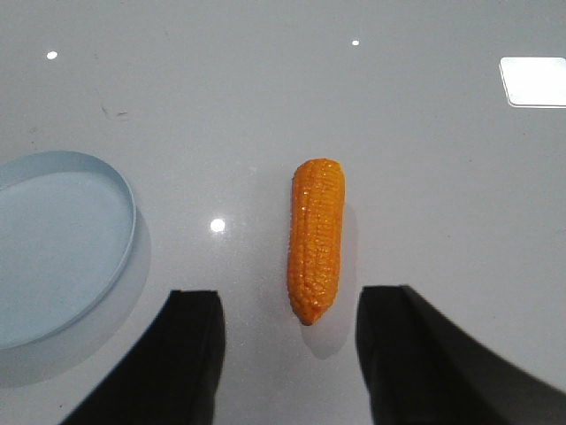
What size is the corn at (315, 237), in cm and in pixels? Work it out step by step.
Physical span ≈ 13.4 cm
Endpoints: (310, 324), (320, 158)
Span in the image = sqrt((320 - 310)^2 + (324 - 158)^2) = 166 px
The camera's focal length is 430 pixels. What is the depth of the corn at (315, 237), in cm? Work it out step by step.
Depth = focal length * physical span / span in the image = 430 * 13.4 / 166 = 34.7 cm
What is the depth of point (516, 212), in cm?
36.9
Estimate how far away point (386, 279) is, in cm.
34.4
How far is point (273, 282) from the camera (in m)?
0.348
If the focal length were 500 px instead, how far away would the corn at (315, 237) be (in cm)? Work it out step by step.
Depth = focal length * physical span / span in the image = 500 * 13.4 / 166 = 40.4 cm
